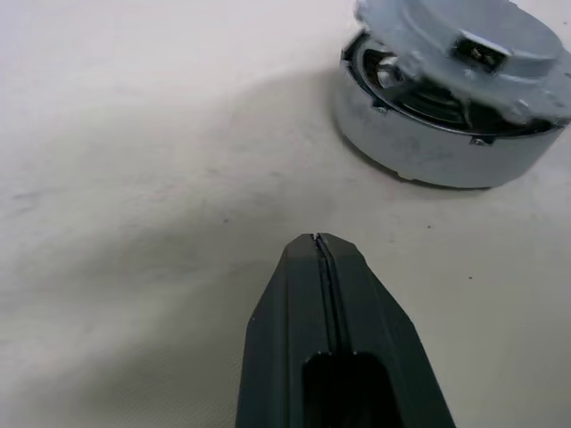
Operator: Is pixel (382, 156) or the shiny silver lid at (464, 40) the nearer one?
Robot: the shiny silver lid at (464, 40)
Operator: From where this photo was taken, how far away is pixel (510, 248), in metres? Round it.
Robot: 0.12 m
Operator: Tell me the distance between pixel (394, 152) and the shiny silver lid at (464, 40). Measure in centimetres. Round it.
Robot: 4 cm
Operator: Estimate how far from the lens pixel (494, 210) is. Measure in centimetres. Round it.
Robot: 13 cm
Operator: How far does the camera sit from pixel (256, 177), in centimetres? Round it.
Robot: 13 cm
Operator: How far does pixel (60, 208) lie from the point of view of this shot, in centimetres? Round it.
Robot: 12 cm
